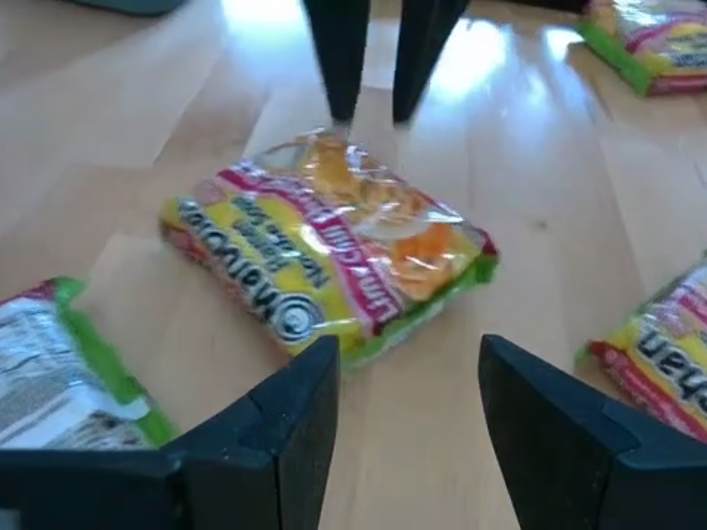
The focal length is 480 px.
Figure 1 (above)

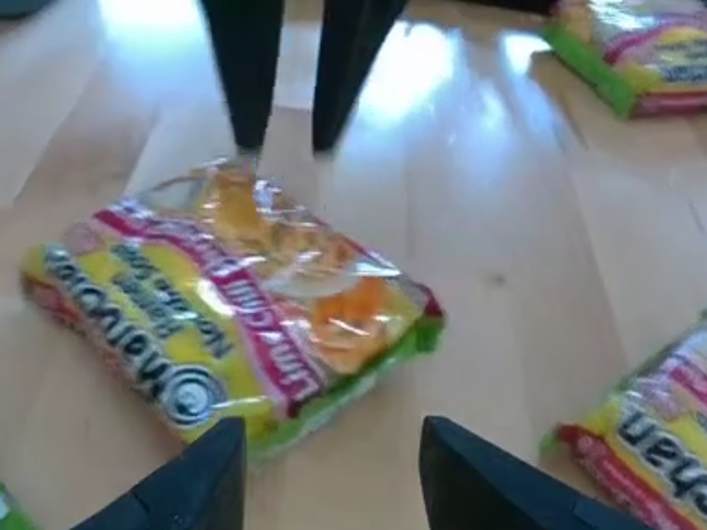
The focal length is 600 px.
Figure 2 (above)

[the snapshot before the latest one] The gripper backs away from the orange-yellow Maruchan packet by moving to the left.
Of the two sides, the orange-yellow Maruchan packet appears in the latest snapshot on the right.
